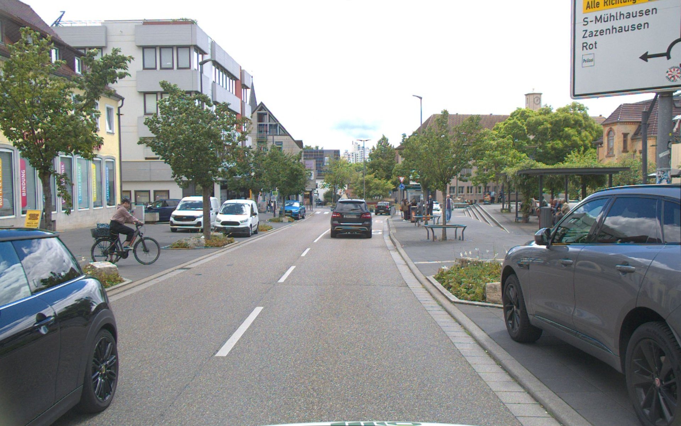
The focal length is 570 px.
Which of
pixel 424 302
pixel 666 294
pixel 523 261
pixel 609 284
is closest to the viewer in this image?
pixel 666 294

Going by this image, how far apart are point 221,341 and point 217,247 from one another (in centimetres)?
1467

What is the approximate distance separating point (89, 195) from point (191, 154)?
47.8 ft

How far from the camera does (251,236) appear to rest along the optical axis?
27.6m

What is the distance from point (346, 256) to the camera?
17.5 m

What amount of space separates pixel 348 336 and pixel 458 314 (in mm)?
2088

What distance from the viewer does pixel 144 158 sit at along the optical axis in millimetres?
48641

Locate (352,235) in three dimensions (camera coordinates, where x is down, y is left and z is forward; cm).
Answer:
(120, -30, 2781)

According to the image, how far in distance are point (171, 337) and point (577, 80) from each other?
6.50 m

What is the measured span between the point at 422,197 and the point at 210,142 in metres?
21.5

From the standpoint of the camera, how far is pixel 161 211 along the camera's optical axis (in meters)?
38.1

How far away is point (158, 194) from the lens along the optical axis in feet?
148

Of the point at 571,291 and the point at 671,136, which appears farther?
the point at 671,136

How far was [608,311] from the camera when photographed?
4516 mm

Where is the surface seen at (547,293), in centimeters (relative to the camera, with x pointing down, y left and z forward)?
(79, -198, 565)

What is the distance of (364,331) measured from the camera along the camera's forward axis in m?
7.22

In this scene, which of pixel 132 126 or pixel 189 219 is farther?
pixel 132 126

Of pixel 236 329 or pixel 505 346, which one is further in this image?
pixel 236 329

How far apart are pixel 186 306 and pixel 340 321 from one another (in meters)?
2.82

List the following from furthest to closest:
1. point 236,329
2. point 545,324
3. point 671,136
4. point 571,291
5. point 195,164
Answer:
point 671,136, point 195,164, point 236,329, point 545,324, point 571,291

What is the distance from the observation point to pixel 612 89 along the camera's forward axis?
8.02m

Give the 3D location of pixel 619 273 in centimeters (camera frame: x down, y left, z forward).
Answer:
(46, -206, 432)

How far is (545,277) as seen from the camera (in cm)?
575
